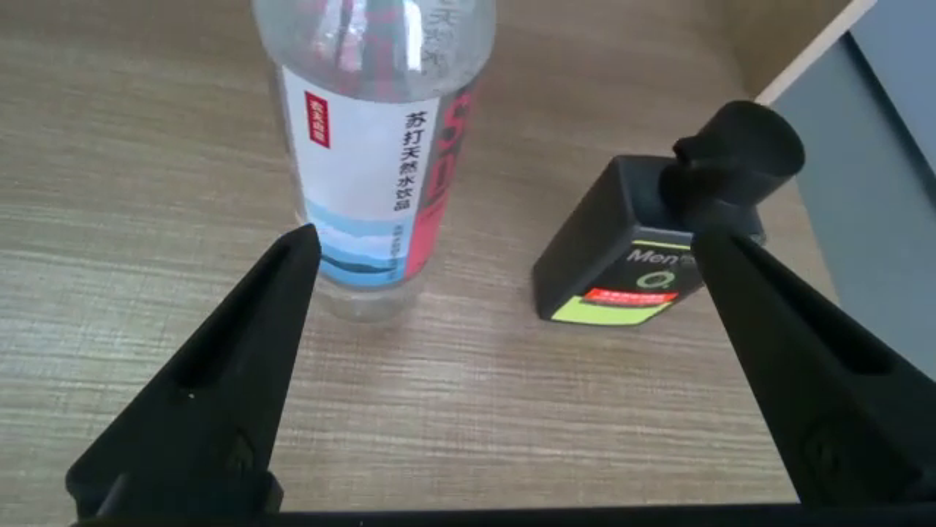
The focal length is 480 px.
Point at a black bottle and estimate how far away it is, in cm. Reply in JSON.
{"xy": [622, 251], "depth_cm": 17.8}
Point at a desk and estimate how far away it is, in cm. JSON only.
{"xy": [117, 278], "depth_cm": 20.6}
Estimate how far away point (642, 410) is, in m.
0.235
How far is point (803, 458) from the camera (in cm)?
7.9
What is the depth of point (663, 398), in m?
0.239
